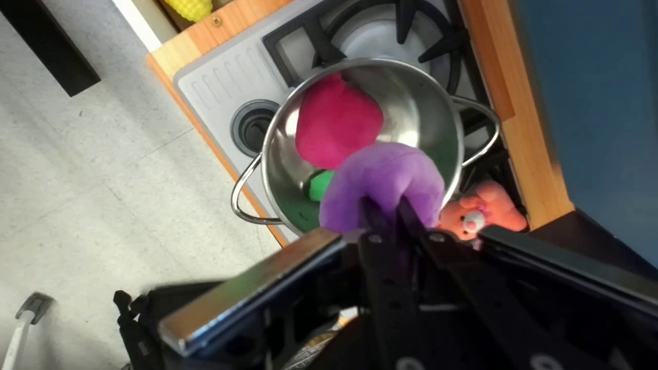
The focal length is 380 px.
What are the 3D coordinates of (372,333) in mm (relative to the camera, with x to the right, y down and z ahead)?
(11, 36, 92)

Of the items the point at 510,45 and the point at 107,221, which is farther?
the point at 107,221

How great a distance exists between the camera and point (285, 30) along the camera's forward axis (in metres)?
0.265

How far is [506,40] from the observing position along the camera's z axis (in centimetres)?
30.5

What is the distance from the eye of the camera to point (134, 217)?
3.002 ft

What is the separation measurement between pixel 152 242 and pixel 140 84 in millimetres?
393

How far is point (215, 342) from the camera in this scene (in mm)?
85

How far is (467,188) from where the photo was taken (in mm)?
366

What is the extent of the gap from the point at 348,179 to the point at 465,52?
17.2 cm

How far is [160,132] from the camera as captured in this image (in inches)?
33.01

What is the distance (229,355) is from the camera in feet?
0.274

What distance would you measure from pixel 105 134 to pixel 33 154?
0.163 metres

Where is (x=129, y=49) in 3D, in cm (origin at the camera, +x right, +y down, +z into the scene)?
(-40.1, -27.4, 76.1)

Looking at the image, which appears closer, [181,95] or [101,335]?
[181,95]

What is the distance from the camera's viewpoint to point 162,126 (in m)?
0.832

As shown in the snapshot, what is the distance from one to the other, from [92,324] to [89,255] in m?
0.227

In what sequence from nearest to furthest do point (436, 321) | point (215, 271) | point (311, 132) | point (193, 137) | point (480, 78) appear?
1. point (436, 321)
2. point (311, 132)
3. point (480, 78)
4. point (193, 137)
5. point (215, 271)

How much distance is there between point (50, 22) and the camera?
0.702m

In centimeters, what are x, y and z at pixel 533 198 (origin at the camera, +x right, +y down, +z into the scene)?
(22.2, 1.4, 40.9)

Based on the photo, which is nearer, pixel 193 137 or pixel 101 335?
pixel 193 137

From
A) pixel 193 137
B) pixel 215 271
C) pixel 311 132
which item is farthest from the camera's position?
pixel 215 271

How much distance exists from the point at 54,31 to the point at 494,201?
2.677ft

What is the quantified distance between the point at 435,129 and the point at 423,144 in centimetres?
2.1
